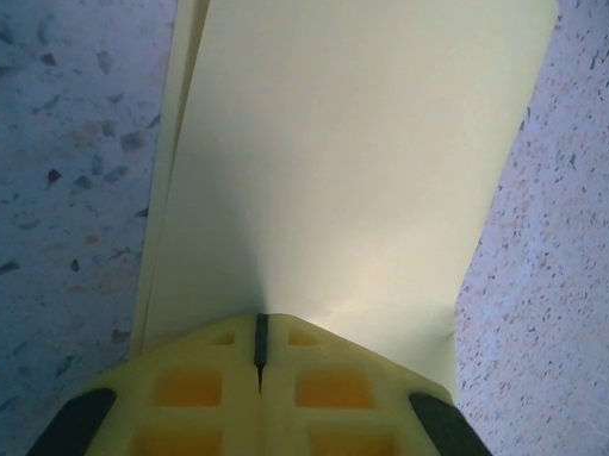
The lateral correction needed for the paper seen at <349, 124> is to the right.
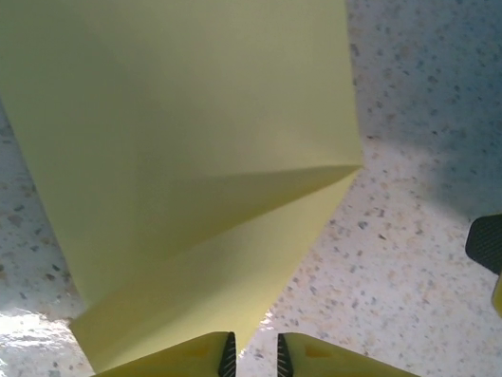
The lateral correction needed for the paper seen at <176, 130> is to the left.
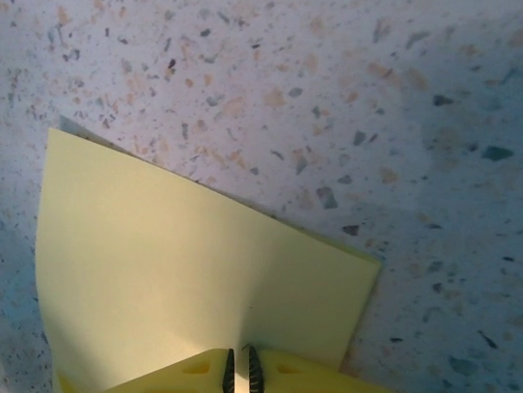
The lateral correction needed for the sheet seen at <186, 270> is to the left.
